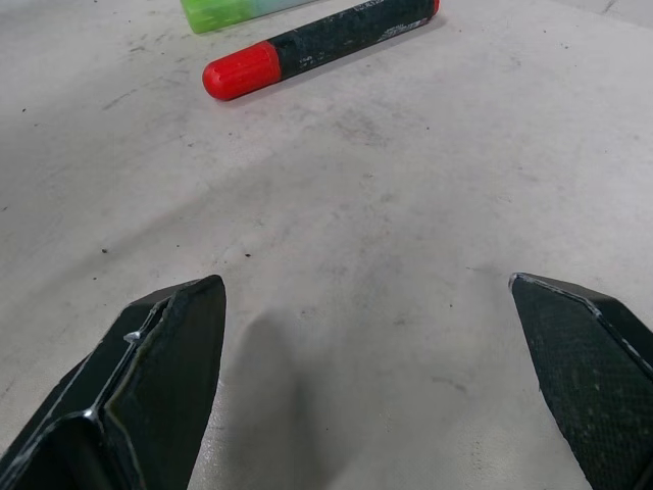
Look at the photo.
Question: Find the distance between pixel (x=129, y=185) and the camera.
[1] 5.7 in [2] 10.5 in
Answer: 1

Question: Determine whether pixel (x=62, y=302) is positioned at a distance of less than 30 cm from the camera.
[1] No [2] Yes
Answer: 2

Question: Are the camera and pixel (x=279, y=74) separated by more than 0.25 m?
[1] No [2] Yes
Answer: 1

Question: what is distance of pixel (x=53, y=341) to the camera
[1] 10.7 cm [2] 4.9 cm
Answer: 1

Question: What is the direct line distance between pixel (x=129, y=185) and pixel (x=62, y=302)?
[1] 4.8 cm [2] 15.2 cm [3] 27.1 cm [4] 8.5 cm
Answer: 1

